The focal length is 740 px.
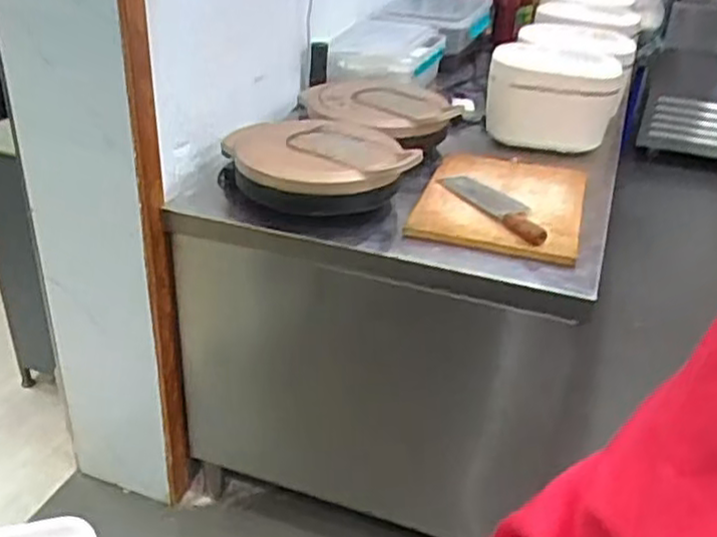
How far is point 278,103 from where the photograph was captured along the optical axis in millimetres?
2629

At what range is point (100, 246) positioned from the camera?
4.937 feet

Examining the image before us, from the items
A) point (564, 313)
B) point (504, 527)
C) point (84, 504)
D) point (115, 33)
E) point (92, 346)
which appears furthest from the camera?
point (84, 504)

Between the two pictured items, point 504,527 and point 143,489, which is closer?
point 504,527

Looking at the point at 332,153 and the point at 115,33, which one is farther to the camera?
the point at 332,153

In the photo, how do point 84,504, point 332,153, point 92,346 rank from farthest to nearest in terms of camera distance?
point 84,504, point 92,346, point 332,153

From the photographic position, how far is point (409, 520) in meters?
1.670

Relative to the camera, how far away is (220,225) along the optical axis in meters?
1.395

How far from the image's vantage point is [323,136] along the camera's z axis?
1.516m

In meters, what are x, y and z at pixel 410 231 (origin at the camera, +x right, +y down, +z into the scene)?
(0.097, -0.069, 1.397)

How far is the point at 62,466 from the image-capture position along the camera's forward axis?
1947mm

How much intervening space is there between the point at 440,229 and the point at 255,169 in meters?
0.361

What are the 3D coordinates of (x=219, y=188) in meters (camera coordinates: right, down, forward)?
(-0.303, -0.174, 1.600)

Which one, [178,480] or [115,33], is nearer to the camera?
[115,33]

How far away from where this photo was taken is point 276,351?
4.878 ft

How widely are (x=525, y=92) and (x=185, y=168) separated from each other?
869 mm

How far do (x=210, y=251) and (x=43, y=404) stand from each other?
99.5 cm

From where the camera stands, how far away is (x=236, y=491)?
185.4cm

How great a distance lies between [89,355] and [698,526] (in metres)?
1.637

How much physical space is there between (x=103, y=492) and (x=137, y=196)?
3.013ft

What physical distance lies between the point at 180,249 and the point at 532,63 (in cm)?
104.4

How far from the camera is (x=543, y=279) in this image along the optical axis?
4.218 ft

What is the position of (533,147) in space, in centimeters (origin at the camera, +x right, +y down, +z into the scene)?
(44.1, -30.4, 189.7)
